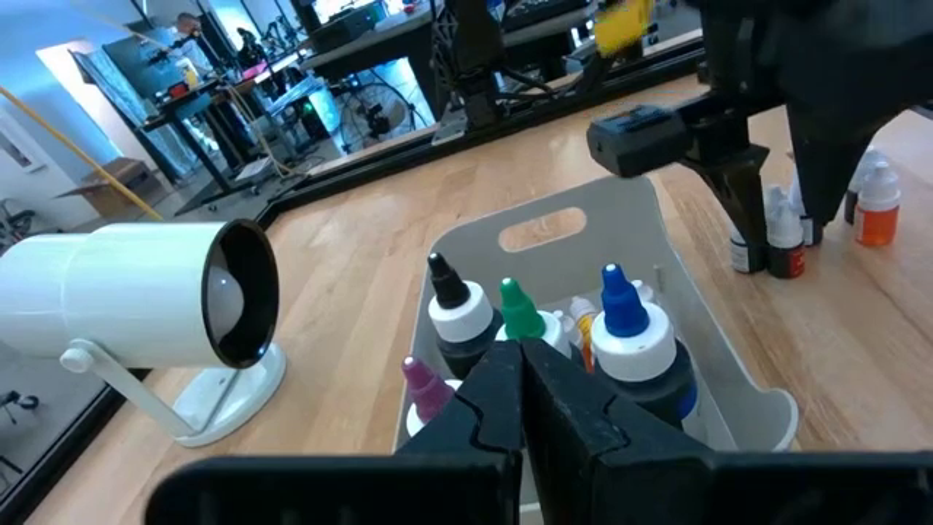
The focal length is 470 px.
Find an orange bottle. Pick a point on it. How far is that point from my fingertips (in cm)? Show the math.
Where the fingertips would meet: pixel (514, 351), depth ≈ 11.0 cm
Orange bottle: pixel (879, 194), depth ≈ 25.6 cm
Forward = object depth - fingertip depth = 25.6 - 11.0 = 14.6 cm
Right of the fingertips ≈ 21.4 cm
Down from the fingertips ≈ -5.9 cm
Total distance = √(forward² + right² + down²) = √(14.6² + 21.4² + (-5.9)²) = 26.6 cm
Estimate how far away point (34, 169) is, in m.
4.287
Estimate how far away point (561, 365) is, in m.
0.088
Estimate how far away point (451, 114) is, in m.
0.746
